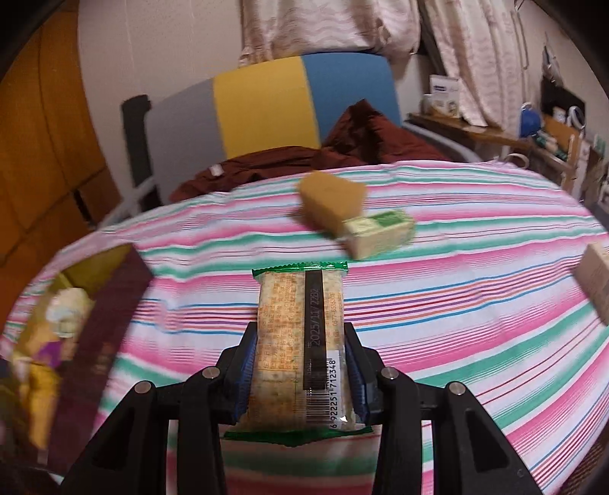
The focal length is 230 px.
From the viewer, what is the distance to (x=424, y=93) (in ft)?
2.973

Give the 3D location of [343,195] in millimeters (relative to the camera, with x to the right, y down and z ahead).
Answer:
(47, -75, 235)

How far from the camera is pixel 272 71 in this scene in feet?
2.244

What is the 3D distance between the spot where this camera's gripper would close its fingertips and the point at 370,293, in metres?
0.084

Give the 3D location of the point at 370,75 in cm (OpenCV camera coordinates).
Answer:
(29.3, -78.2, 68.5)

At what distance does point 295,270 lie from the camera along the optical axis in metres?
0.135

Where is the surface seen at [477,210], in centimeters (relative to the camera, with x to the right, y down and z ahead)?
(25.7, -8.0, 25.7)

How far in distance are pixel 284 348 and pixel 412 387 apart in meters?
0.056

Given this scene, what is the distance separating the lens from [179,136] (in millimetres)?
787

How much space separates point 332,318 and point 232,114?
94.4cm

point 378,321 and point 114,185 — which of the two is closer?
point 378,321

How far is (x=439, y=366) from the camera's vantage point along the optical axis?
12.8cm

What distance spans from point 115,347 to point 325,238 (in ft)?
0.822

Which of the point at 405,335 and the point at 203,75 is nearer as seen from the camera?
the point at 405,335

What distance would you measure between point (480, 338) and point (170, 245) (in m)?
0.375

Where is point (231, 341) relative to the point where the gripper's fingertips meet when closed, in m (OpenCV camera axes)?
(-0.053, 0.022, 0.040)

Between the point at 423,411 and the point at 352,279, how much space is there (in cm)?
14.9

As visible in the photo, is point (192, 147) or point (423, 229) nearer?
point (423, 229)

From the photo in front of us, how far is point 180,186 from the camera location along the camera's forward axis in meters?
0.813

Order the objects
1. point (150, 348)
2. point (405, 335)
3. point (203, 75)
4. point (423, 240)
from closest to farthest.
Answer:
point (405, 335) → point (150, 348) → point (423, 240) → point (203, 75)

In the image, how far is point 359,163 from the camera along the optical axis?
0.503 m

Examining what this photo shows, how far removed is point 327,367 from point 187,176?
1019 mm

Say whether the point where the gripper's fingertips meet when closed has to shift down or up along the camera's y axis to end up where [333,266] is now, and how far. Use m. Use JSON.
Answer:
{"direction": "up", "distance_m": 0.036}

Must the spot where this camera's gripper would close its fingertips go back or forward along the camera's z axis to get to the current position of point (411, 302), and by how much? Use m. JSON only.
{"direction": "forward", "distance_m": 0.045}

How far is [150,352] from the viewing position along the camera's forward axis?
0.172 meters

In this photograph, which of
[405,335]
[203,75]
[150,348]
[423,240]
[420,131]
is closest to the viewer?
[405,335]

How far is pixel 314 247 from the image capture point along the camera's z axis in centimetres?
24.7
